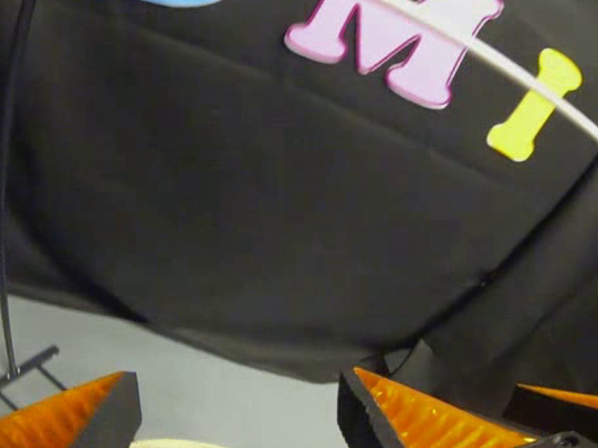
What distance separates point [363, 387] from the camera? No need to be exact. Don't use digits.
Fourteen centimetres
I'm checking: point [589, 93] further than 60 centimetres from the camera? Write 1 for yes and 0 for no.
1
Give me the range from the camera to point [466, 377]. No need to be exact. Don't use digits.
Ninety-one centimetres
